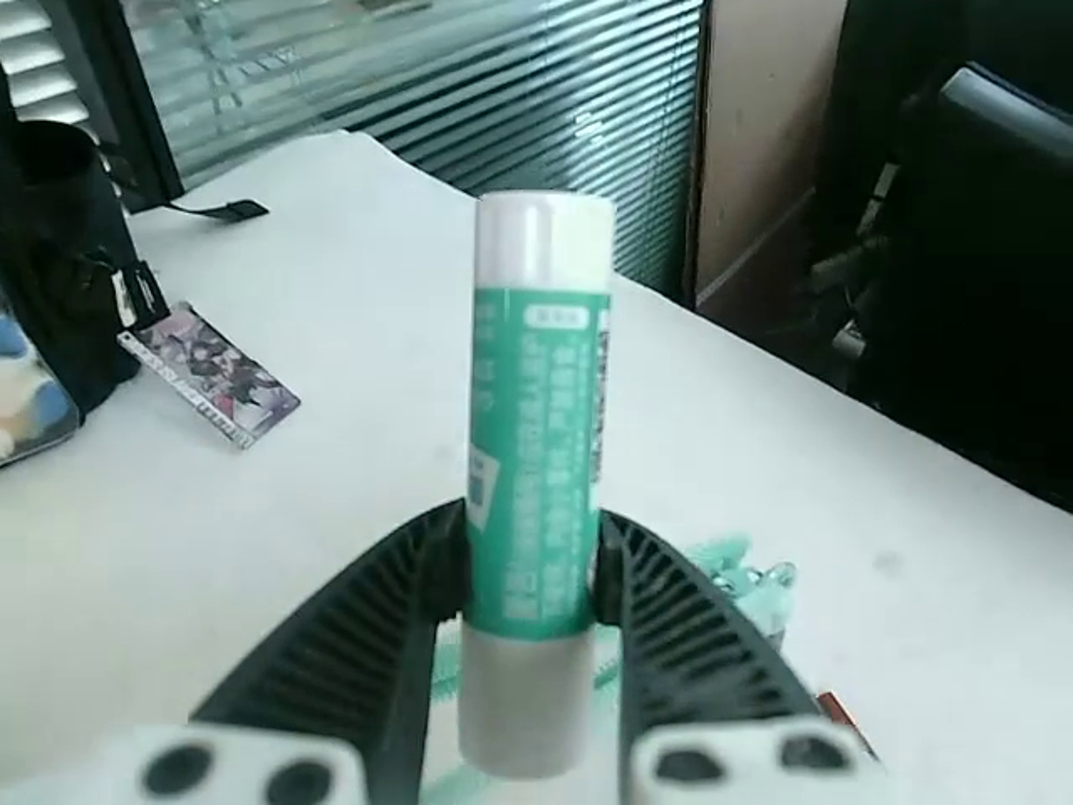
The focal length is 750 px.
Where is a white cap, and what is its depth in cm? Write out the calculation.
Location: (549, 242)
Endpoints: (477, 237), (613, 243)
Apparent size = √((613 - 477)² + (243 - 237)²) = 136 px
Physical size ≈ 2.2 cm
Depth = focal length × physical size / apparent size = 750 × 2.2 / 136 = 12.1 cm
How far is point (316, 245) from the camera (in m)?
0.595
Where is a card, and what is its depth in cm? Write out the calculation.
Location: (218, 378)
Endpoints: (154, 323), (274, 426)
Apparent size = √((274 - 154)² + (426 - 323)²) = 158 px
Physical size ≈ 9.5 cm
Depth = focal length × physical size / apparent size = 750 × 9.5 / 158 = 45.1 cm
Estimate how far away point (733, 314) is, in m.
1.501
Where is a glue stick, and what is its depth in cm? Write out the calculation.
Location: (542, 289)
Endpoints: (470, 483), (596, 488)
Apparent size = √((596 - 470)² + (488 - 483)²) = 126 px
Physical size ≈ 2.1 cm
Depth = focal length × physical size / apparent size = 750 × 2.1 / 126 = 12.5 cm
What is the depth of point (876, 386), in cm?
65.4
